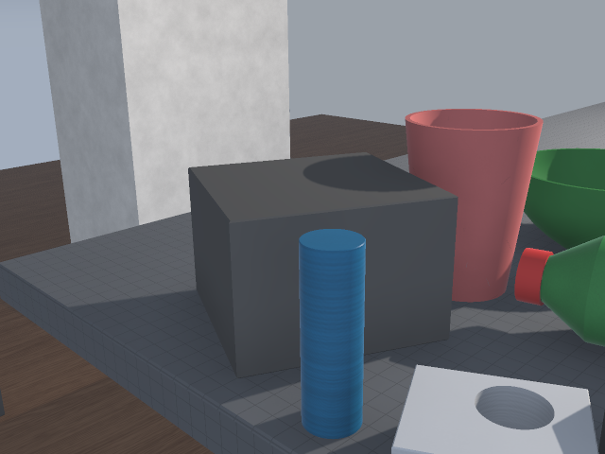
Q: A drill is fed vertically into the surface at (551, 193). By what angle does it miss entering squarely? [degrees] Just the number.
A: 84
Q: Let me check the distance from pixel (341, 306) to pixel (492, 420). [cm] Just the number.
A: 7.8
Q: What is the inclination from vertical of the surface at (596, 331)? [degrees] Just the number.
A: 26
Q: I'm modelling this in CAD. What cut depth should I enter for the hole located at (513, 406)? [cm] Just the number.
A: 1.7
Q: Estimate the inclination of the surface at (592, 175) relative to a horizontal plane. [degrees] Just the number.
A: 69
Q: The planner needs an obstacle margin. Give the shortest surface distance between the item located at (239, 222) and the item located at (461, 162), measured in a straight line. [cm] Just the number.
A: 1.0
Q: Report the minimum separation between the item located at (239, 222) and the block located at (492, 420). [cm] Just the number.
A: 5.8
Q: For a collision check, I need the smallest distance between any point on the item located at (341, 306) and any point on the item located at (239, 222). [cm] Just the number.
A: 3.3
